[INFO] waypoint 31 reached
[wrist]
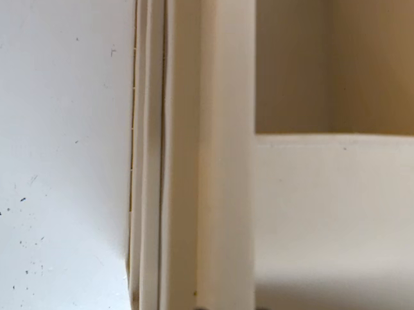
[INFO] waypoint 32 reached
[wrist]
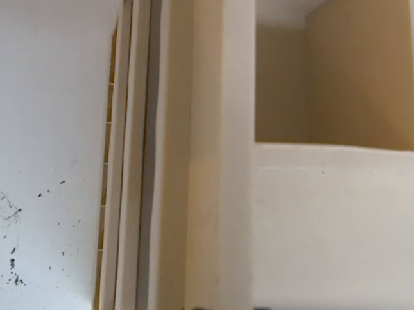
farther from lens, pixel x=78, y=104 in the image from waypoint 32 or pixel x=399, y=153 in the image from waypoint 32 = pixel x=78, y=104 in the image from waypoint 32
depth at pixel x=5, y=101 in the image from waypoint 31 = 33.2 cm
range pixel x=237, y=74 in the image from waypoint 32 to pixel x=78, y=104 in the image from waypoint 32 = 28.8 cm
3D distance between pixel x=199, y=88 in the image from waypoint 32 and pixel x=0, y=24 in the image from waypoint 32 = 29.2 cm
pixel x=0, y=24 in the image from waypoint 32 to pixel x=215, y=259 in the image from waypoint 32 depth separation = 25.0 cm
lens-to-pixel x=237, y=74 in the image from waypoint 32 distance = 8.6 cm
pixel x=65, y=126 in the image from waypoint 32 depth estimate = 34.9 cm
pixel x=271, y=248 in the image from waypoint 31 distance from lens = 16.5 cm
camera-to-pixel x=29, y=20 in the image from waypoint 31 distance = 33.3 cm
